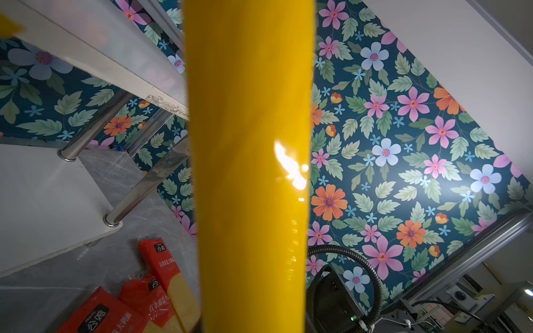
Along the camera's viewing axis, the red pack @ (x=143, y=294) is 7.2 cm out.
